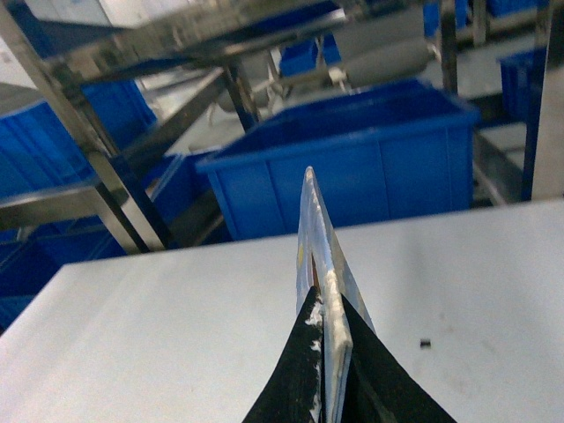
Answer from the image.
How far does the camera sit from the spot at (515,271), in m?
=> It's roughly 0.410 meters from the lens.
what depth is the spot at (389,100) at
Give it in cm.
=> It's about 86.5 centimeters away.
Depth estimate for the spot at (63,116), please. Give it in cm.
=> Around 53.7 centimeters.
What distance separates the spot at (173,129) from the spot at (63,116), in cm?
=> It comes to 33.6 centimeters.
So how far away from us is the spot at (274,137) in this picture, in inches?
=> 36.5 inches, roughly.
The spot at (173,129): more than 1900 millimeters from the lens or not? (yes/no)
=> no
